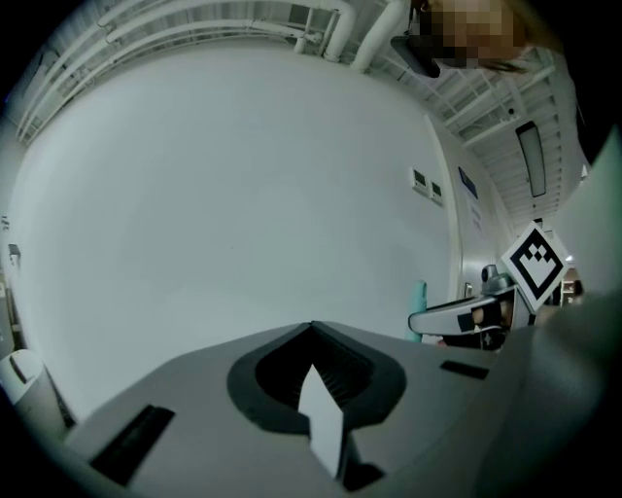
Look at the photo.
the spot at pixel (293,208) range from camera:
33.1 cm
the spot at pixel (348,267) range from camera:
35.2 cm
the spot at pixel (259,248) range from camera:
29.9 cm
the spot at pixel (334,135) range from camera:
39.8 cm
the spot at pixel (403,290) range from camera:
39.8 cm
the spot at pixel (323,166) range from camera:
36.9 cm
